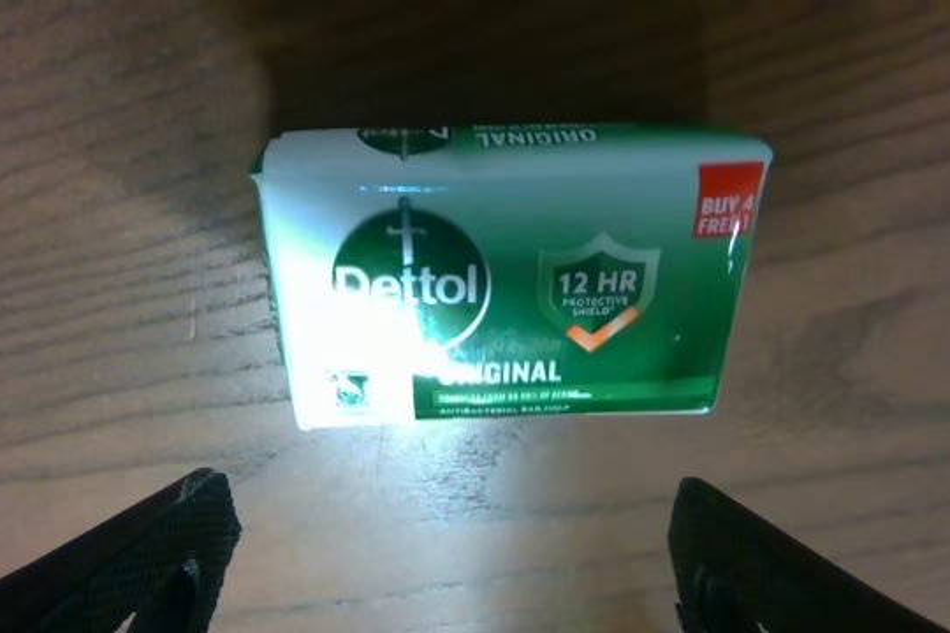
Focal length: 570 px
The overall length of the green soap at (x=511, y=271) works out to 8.5 centimeters.
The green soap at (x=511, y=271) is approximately 5.5 centimeters in width.
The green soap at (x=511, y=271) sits 10.0 centimeters from the camera.
